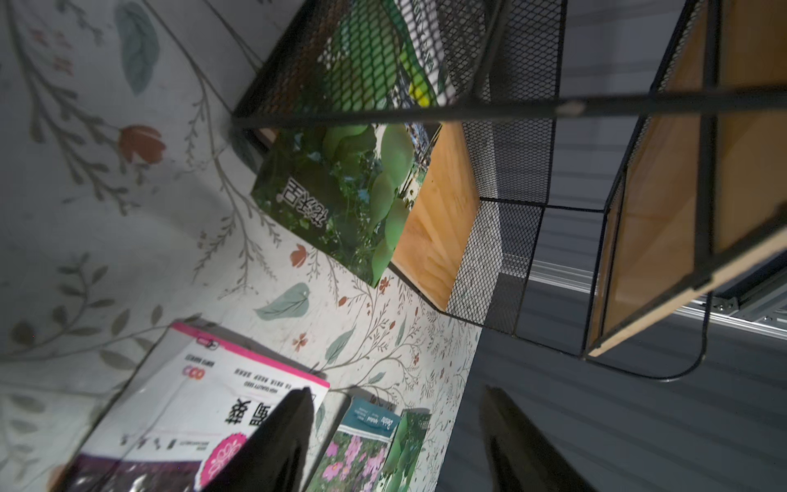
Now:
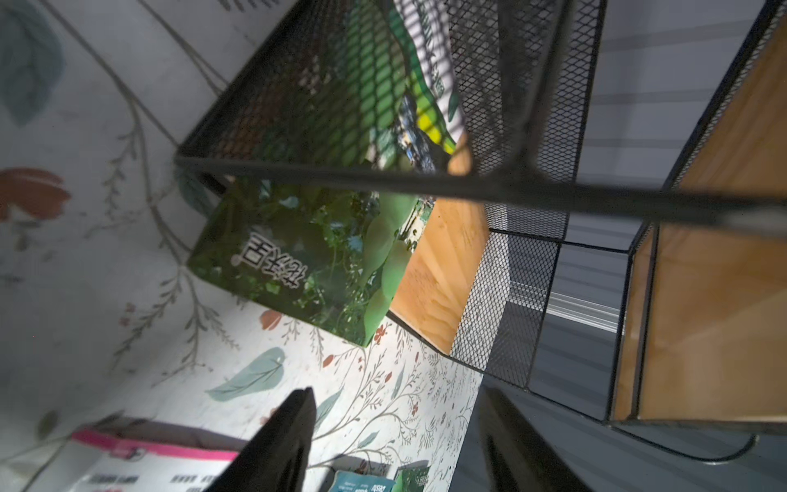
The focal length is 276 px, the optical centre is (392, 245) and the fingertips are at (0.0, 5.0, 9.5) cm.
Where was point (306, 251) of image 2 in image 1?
[327, 197]
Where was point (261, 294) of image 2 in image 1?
[296, 227]
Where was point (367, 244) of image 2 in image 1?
[372, 197]
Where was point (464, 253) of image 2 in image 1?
[456, 218]
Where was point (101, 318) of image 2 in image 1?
[185, 241]
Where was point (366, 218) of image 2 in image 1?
[371, 175]
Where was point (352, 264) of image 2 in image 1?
[361, 212]
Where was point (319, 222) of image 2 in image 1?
[335, 175]
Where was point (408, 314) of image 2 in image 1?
[408, 267]
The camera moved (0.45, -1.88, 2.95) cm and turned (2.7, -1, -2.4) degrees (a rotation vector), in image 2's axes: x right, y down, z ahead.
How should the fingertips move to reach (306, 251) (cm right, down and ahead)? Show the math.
In image 1: (327, 197)
Lens distortion: small, but non-square pixels can throw off triangulation
Estimated depth ≈ 10.6 cm
Right of the camera = (x − centre x) × depth ÷ focal length = (306 − 392) × 10.6 ÷ 276 = -3.3 cm
Down from the camera = (y − centre y) × depth ÷ focal length = (251 − 245) × 10.6 ÷ 276 = 0.2 cm
Offset = (right, down, depth) − fingertips = (-3.3, 0.2, 10.6) − (0.0, 5.0, 9.5) = (-3.3, -4.8, 1.1) cm
Would closing now pinch that exact spot? no
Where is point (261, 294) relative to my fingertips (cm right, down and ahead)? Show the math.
In image 1: (296, 227)
Lens distortion: small
With the camera's turn undone = (296, 227) rotated by (-2.7, 1, 2.4) degrees = (302, 236)
Shift in y = 236 − 294 = -58 px
Pixels from centre = 236 − 245 = -9 px
Depth = (focal length × move down − pixels from centre × move ahead) ÷ shift = (276 × (-1.88) − (-9) × 2.95) ÷ (-58) = (-518.88 − (-26.55)) ÷ (-58) = -492.33 ÷ (-58) = 8.5 cm
Right of the camera = (x − centre x) × depth ÷ focal length = (261 − 392) × 8.5 ÷ 276 = -4.0 cm
Down from the camera = (y − centre y) × depth ÷ focal length = (294 − 245) × 8.5 ÷ 276 = 1.5 cm
Offset = (right, down, depth) − fingertips = (-4.0, 1.5, 8.5) − (0.0, 5.0, 9.5) = (-4.0, -3.5, -1.0) cm
Would closing now pinch that exact spot? no
